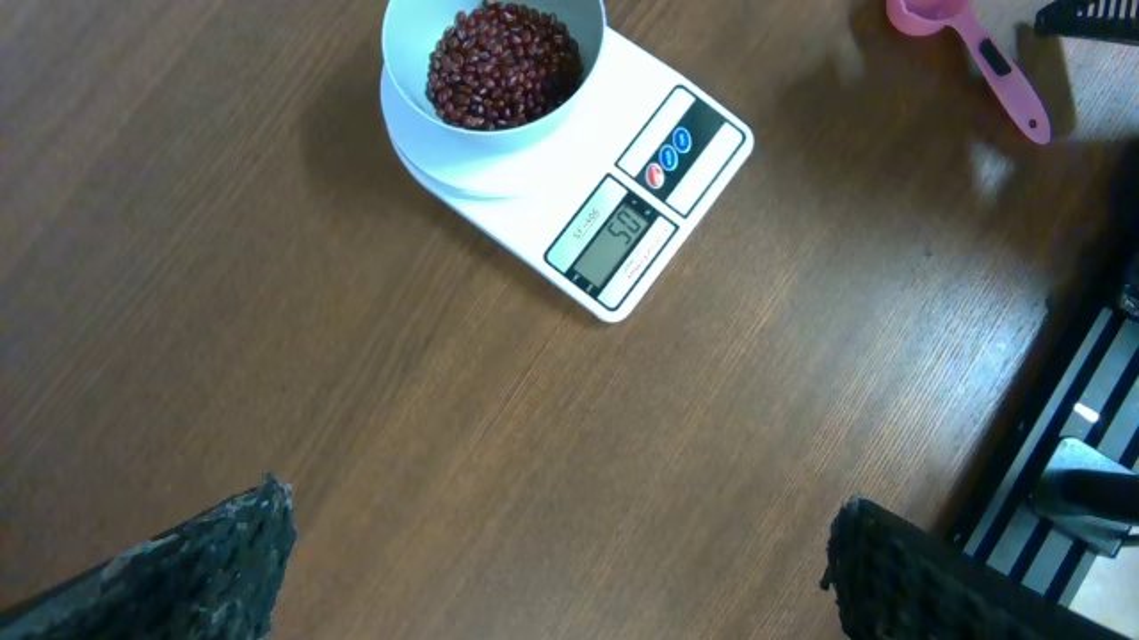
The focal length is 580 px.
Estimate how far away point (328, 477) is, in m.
0.359
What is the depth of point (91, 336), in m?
0.383
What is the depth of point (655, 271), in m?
0.353
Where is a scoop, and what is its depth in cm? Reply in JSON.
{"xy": [1009, 80], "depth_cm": 35.3}
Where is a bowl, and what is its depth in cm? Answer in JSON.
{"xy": [410, 54], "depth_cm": 32.9}
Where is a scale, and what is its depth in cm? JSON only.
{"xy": [591, 201], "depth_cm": 35.4}
